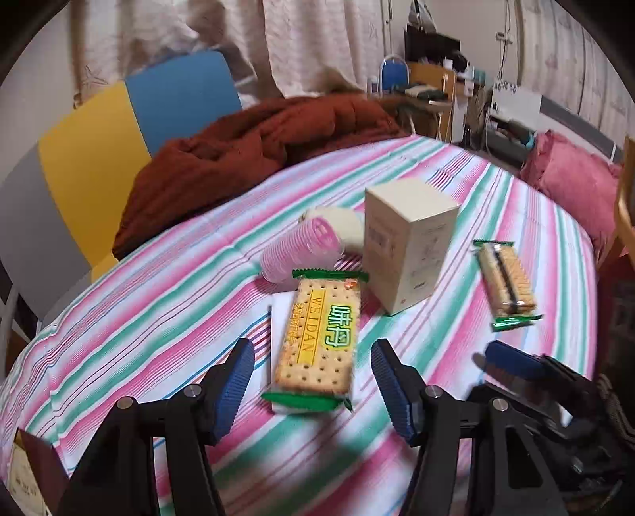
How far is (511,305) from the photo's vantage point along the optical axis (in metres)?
0.167

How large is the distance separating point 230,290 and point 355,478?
0.196 metres

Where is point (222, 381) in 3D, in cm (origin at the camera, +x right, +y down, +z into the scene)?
(-3.3, 3.8, 8.0)

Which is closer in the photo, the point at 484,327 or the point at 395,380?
the point at 395,380

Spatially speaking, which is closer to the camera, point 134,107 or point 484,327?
point 484,327

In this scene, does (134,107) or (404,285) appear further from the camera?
(134,107)

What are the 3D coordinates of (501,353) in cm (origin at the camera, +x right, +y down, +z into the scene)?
(14.4, 5.7, 13.8)

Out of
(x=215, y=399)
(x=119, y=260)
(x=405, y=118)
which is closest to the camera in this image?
(x=215, y=399)

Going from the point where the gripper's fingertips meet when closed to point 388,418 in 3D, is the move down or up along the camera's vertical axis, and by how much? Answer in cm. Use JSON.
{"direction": "down", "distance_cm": 6.2}

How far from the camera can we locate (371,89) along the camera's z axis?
2.844 feet

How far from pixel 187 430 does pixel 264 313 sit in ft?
0.512

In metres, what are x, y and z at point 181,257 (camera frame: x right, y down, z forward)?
(-0.160, -0.025, 0.268)

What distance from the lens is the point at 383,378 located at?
95 mm

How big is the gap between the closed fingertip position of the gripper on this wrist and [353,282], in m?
0.065

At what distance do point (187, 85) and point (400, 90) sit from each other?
1287mm

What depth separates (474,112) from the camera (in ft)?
5.081

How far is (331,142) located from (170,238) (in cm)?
35.5

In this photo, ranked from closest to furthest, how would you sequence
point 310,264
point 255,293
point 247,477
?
point 247,477 → point 310,264 → point 255,293

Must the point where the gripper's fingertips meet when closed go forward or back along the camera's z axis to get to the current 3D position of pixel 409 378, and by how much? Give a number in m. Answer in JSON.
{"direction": "back", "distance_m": 0.049}

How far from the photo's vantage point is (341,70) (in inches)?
33.61

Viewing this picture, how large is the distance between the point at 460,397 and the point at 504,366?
4.3 cm

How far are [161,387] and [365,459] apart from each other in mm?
171

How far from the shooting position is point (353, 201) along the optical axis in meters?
0.311

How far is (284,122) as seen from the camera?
35.5 cm

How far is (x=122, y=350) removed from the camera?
0.188 metres

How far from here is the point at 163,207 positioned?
0.978 ft

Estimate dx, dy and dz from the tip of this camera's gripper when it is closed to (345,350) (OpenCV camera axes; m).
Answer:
(0.021, 0.010, 0.014)
